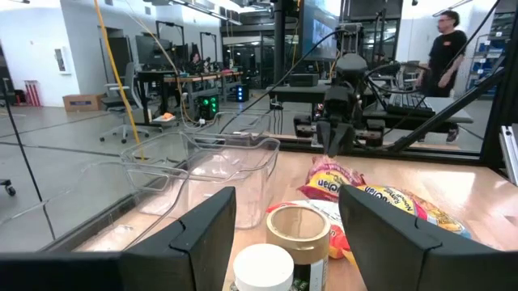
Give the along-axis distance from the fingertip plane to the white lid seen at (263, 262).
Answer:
2.2 in.
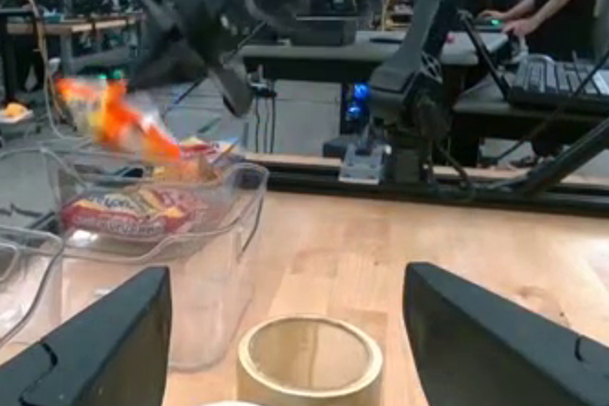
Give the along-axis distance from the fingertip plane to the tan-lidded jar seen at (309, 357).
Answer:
4.5 in.
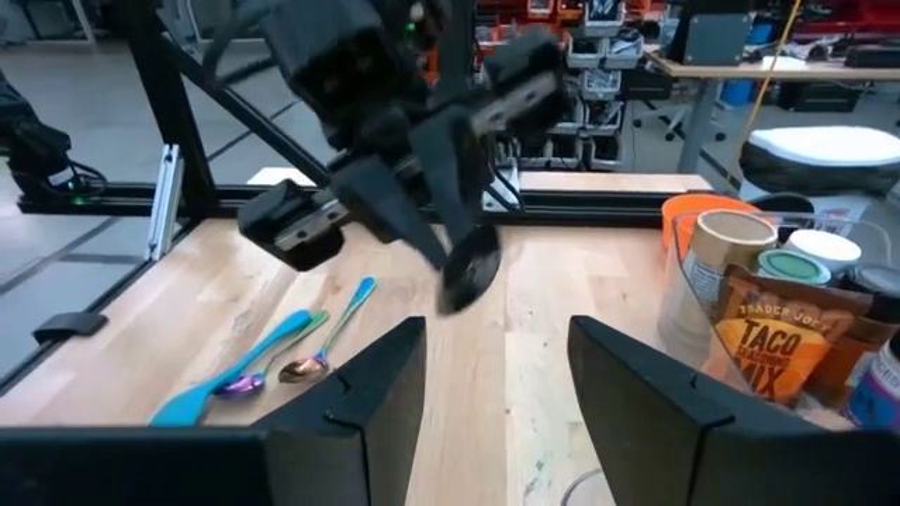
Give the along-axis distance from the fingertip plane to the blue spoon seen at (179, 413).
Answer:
7.3 in.
